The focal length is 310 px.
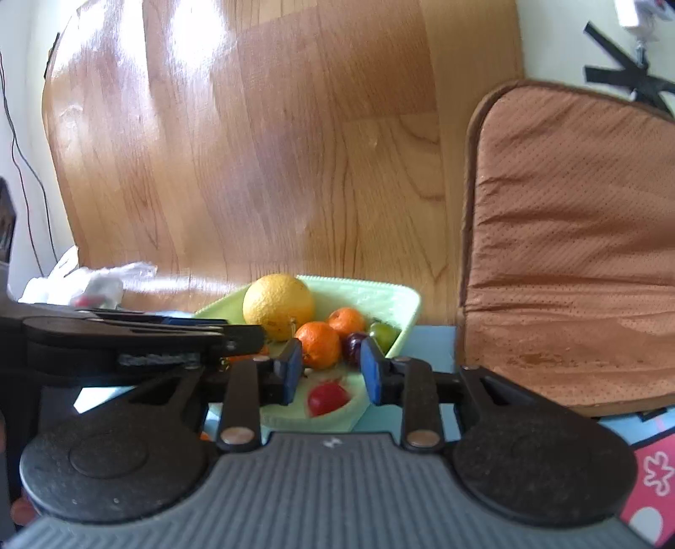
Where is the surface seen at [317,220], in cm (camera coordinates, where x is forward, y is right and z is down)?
(33.1, -1.3, -5.4)

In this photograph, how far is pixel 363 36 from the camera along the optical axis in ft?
0.71

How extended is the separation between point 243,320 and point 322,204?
0.463 ft

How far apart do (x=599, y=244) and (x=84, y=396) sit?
0.53 m

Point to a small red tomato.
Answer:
(327, 399)

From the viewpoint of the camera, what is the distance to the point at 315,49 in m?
0.23

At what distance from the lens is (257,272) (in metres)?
0.38

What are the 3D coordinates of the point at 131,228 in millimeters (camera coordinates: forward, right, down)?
(425, -314, -68)

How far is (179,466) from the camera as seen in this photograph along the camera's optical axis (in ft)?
0.14

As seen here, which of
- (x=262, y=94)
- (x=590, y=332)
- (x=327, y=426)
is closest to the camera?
(x=327, y=426)

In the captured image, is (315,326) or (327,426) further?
(315,326)

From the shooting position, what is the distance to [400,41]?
211 millimetres

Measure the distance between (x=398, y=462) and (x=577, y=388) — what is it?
198 mm

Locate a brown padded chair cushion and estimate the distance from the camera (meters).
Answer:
[570,254], 0.242 meters

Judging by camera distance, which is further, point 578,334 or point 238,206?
point 238,206

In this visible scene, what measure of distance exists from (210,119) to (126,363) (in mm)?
297

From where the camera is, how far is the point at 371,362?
0.11 m

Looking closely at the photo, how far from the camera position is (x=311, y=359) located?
232 mm

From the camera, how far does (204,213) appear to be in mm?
364
